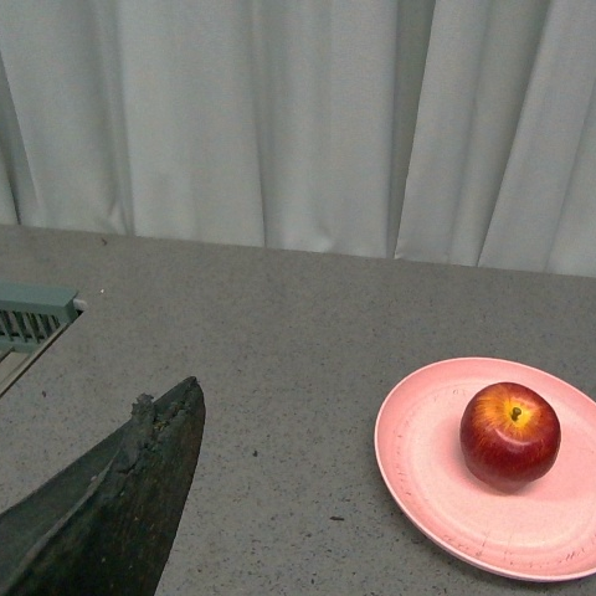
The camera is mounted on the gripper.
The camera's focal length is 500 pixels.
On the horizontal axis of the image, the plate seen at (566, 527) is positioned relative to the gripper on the right.
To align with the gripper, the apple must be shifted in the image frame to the left.
